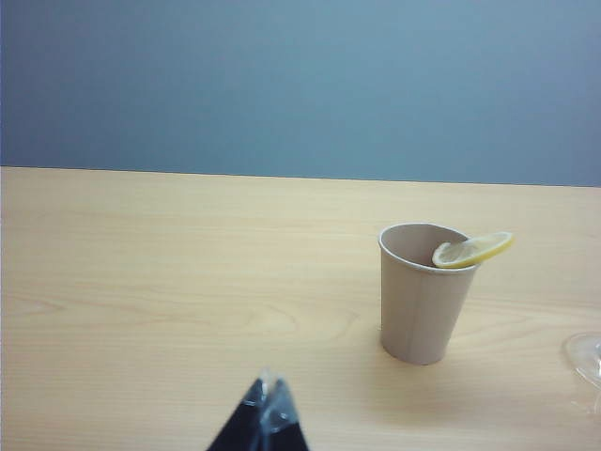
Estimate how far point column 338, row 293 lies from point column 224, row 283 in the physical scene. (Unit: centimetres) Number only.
11.6
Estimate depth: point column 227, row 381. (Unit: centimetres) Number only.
31.6
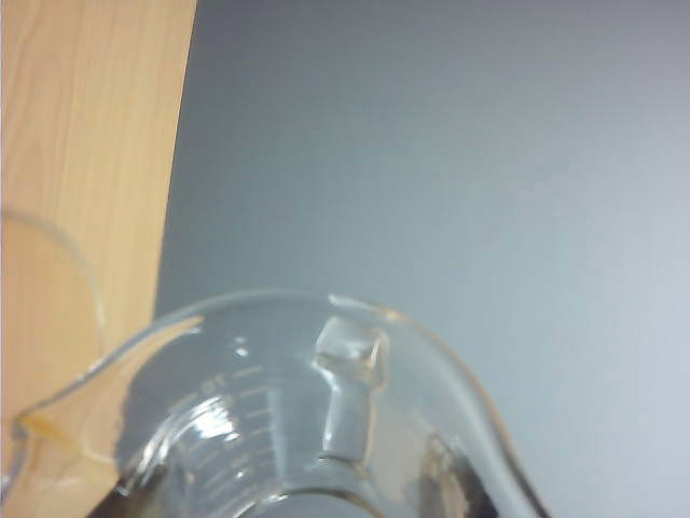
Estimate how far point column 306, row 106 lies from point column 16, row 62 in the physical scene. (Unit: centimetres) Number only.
30.6
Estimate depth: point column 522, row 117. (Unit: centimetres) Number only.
60.2
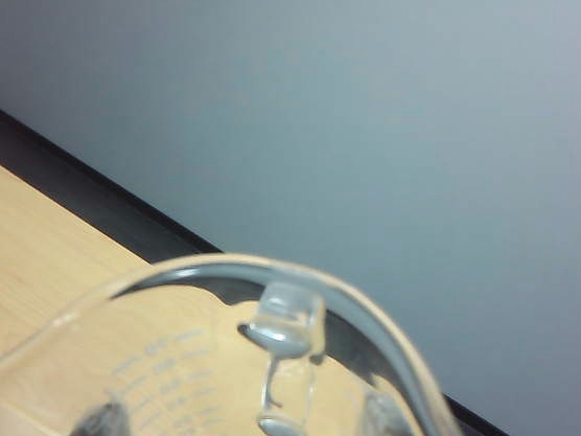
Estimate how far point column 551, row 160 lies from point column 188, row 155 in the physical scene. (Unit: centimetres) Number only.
120.5
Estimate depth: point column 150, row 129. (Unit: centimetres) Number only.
181.3
